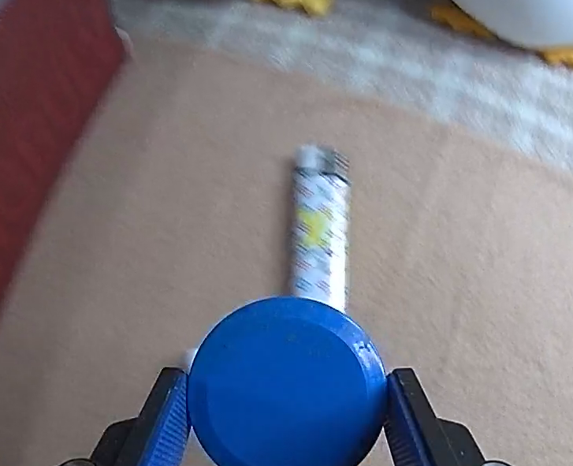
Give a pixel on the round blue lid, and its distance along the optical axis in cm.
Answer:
<284, 393>, 10.9 cm
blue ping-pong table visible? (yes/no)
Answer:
no
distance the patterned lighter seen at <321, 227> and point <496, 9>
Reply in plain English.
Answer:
I get 17.2 cm.
